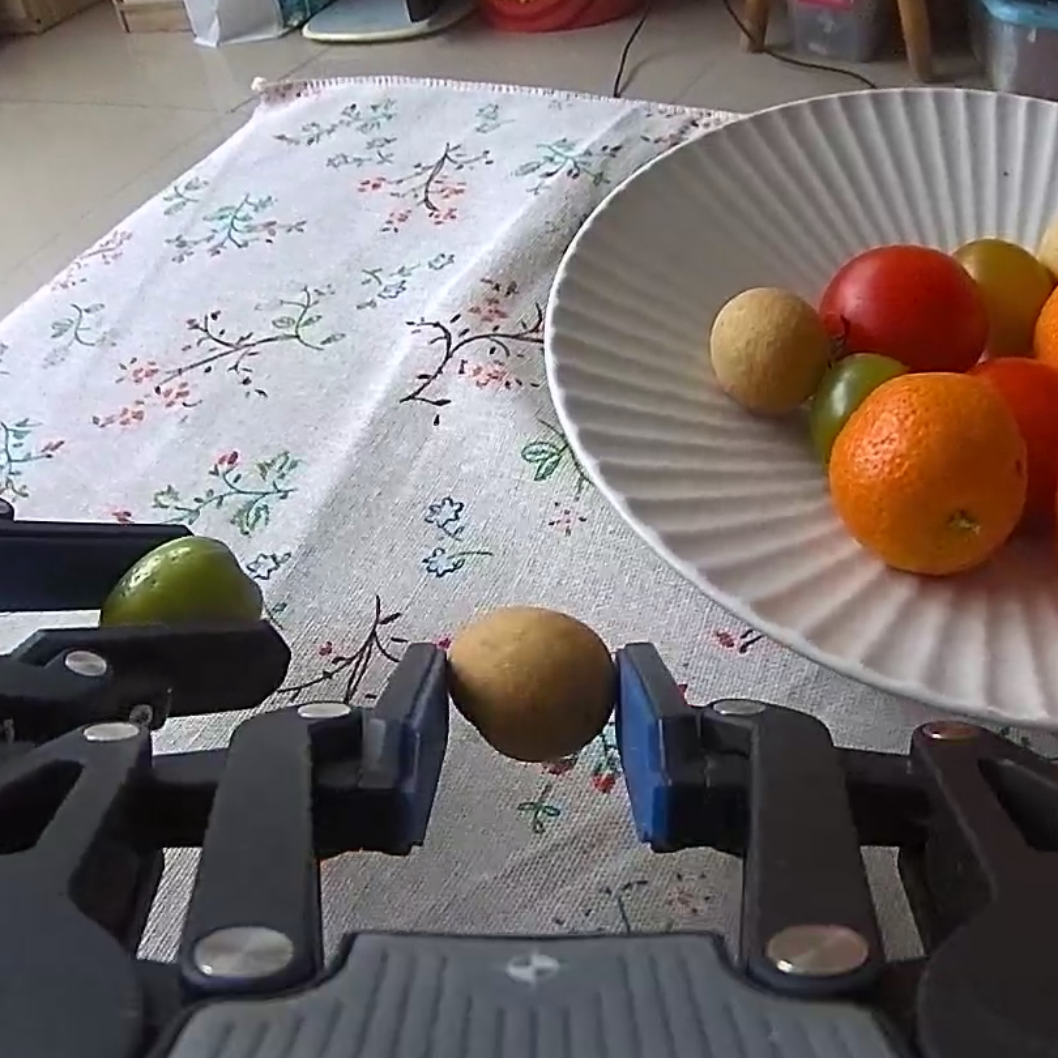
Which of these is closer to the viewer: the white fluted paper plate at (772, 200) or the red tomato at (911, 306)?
the red tomato
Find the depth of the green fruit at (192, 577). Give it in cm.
roughly 17.1 cm
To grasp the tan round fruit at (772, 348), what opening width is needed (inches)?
roughly 1.0 in
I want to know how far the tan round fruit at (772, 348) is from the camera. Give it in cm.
roughly 19.3 cm
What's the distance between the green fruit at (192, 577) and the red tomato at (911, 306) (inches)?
roughly 6.2 in
